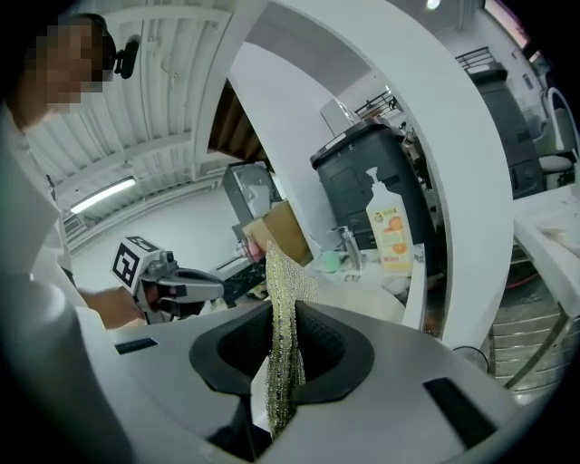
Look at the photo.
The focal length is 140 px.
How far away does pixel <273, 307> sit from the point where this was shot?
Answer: 9.2 cm.
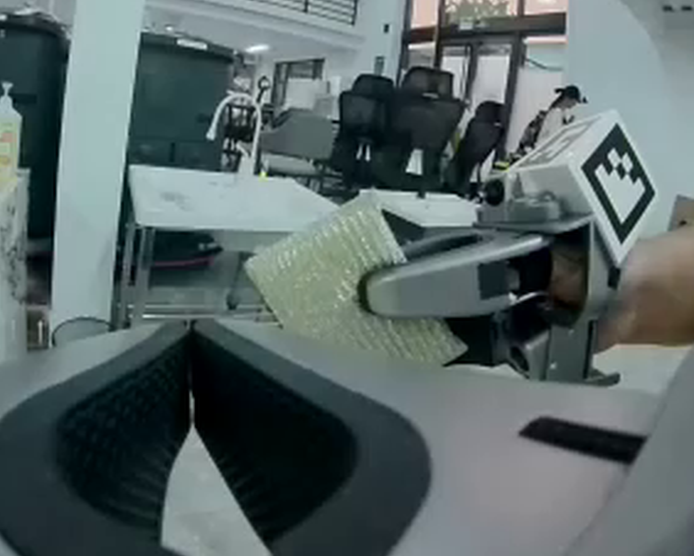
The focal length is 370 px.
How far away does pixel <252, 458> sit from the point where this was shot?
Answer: 9.9 cm.
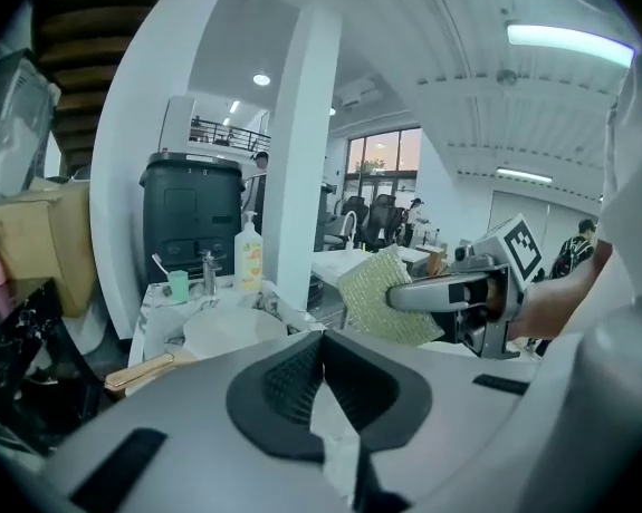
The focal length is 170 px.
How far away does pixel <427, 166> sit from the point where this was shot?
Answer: 440.7 cm.
